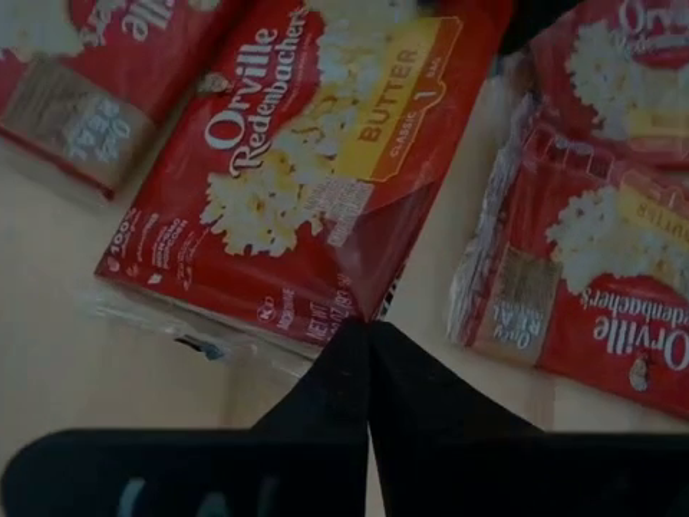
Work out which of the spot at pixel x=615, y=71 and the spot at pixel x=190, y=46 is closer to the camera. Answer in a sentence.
The spot at pixel x=190, y=46 sits closer.
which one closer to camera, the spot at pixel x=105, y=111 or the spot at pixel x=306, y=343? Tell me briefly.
Going with the spot at pixel x=306, y=343.
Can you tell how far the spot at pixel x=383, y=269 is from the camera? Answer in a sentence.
Its depth is about 11.2 cm.
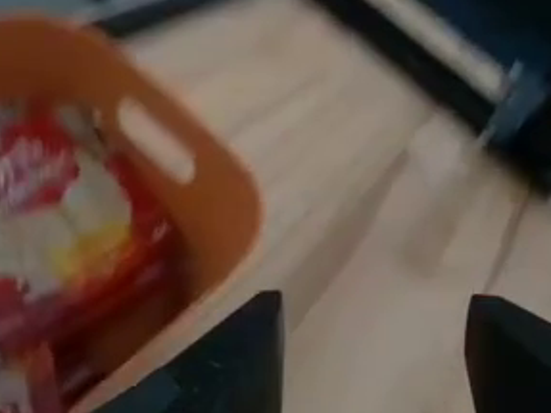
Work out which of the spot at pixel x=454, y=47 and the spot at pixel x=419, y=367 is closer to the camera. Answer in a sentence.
The spot at pixel x=419, y=367 sits closer.
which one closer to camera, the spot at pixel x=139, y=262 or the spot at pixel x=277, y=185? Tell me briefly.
Going with the spot at pixel x=139, y=262.
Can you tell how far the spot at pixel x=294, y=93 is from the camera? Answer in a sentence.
Its depth is about 60.9 cm.
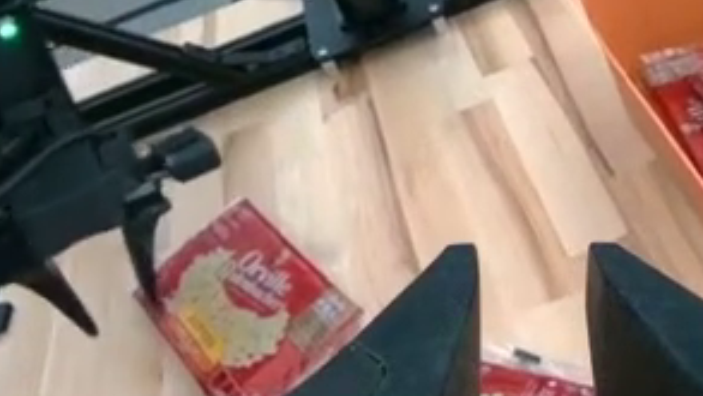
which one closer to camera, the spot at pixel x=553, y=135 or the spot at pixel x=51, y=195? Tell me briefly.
Going with the spot at pixel x=51, y=195.
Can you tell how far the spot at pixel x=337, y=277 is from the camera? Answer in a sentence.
Its depth is about 54.6 cm.
